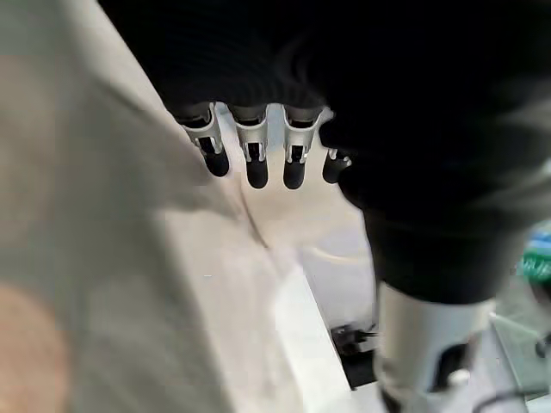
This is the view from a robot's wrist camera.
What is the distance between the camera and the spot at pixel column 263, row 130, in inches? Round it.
5 in
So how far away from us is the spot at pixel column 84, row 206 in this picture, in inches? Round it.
5 in
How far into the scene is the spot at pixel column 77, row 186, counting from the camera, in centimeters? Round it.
14 cm
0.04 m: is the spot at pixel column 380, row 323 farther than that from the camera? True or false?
true
